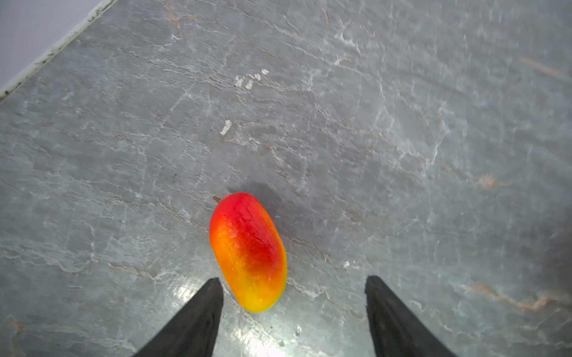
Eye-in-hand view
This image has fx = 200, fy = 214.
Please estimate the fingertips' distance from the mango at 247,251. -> From the fingertips, the distance to the mango at 247,251 comes to 4.6 cm.
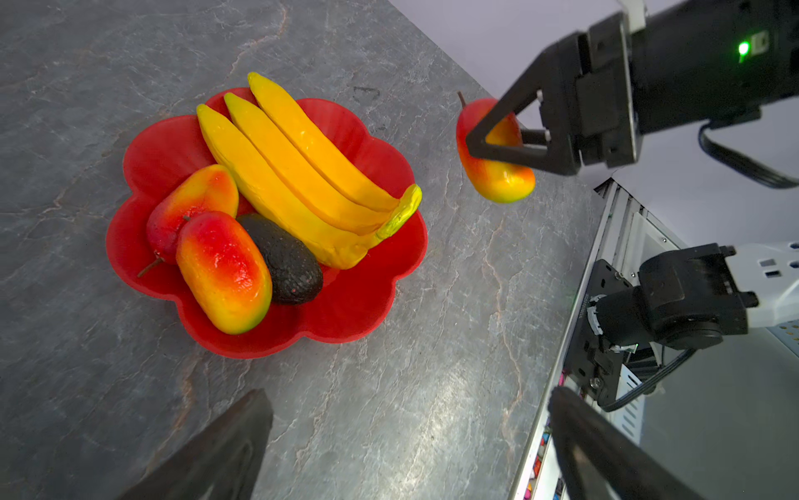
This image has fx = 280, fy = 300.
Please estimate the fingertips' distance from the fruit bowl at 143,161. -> From the fingertips, the distance to the fruit bowl at 143,161 comes to 26.9 cm.
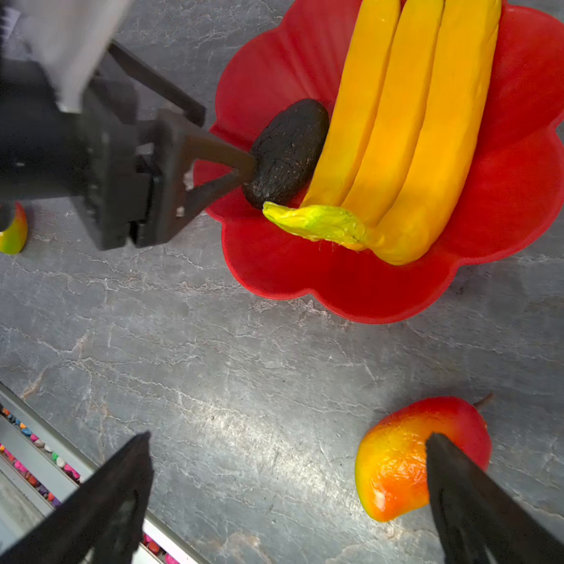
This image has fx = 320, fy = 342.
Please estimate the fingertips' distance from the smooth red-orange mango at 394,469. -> From the fingertips, the distance to the smooth red-orange mango at 394,469 comes to 11.3 cm.
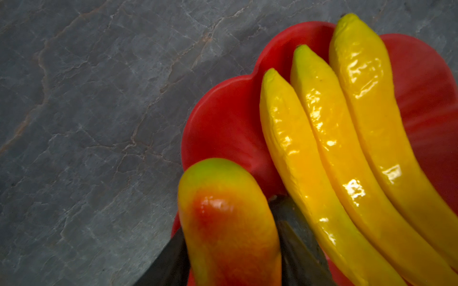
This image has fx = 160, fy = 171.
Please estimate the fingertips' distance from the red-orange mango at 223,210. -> From the fingertips, the distance to the red-orange mango at 223,210 comes to 3.5 cm.
